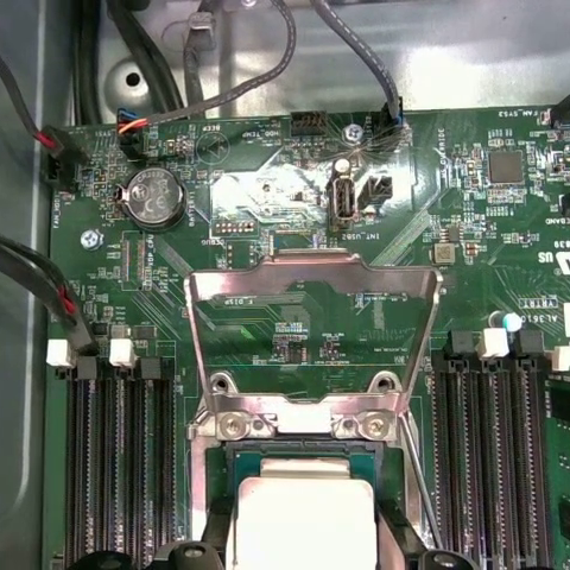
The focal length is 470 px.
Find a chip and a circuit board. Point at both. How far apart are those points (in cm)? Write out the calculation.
Chip: at (506, 165), depth ≈ 16.2 cm
Circuit board: at (476, 178), depth ≈ 16.3 cm
Gap across the image ≈ 1.1 cm
Depth gap = 16.3 − 16.2 = 0.1 cm
Distance = √(gap across the image² + depth gap²) = √(1.1² + 0.1²) = 1.1 cm
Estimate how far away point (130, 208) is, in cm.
16.6
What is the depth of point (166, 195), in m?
0.165
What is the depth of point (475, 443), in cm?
15.0
